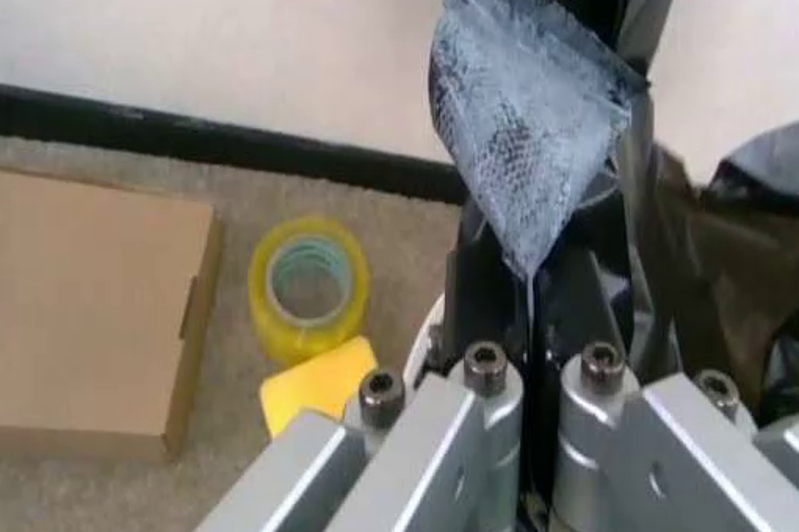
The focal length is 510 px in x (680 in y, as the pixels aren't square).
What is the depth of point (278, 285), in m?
0.524
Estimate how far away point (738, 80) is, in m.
0.546
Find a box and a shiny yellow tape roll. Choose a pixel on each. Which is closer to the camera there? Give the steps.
Box: at (91, 283), depth ≈ 44.3 cm
Shiny yellow tape roll: at (304, 243), depth ≈ 54.1 cm
Comparison: 44.3 < 54.1
Answer: box
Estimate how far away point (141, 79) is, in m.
0.512
